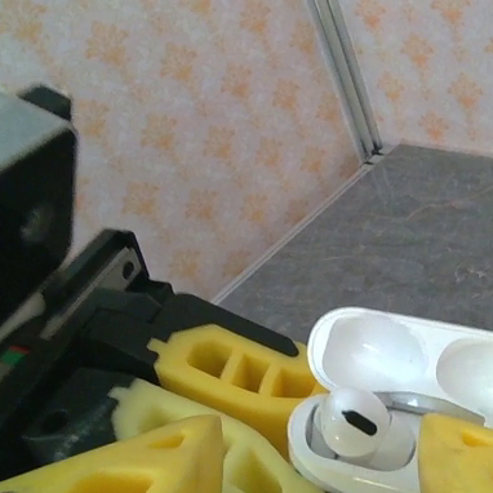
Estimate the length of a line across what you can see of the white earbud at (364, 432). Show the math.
Real span: about 1.5 cm
Edges: (357, 463), (373, 394)
Span in pixels = sqrt((373 - 357)^2 + (463 - 394)^2) = 71 px
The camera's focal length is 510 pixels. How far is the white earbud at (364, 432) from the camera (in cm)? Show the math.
Distance = focal length * real span / span in pixels = 510 * 1.5 / 71 = 10.8 cm
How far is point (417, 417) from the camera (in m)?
0.117
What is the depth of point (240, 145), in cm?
77.7
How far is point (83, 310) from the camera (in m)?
0.133
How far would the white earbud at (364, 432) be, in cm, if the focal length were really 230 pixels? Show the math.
Distance = focal length * real span / span in pixels = 230 * 1.5 / 71 = 4.9 cm
